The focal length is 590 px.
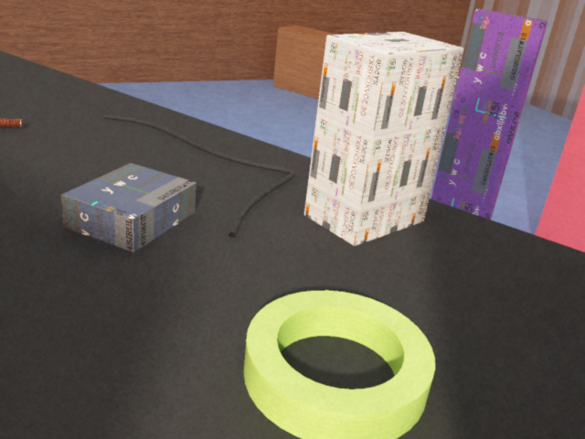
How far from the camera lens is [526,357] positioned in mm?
397

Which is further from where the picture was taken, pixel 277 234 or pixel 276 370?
pixel 277 234

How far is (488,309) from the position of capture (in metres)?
0.444

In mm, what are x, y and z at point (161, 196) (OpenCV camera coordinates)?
(-108, -19, 487)

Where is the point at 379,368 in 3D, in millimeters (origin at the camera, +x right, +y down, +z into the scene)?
(55, 93, 372)

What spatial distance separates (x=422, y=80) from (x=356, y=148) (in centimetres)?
7.6

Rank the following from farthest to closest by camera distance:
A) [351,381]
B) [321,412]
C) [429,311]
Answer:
[429,311], [351,381], [321,412]

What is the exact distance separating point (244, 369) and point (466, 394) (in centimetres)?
13.6

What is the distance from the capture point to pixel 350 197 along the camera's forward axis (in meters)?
0.499

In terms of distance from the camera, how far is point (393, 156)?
1.613 feet

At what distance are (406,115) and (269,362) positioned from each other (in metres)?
0.246

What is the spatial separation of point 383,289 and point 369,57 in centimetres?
17.7

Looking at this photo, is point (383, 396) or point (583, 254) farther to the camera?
point (583, 254)

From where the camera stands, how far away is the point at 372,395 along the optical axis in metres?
0.315

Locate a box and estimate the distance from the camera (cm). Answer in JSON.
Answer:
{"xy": [378, 132], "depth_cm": 46.6}

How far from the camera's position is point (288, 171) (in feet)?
2.085

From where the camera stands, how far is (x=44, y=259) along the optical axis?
442 mm

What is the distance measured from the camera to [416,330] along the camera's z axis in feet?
1.215
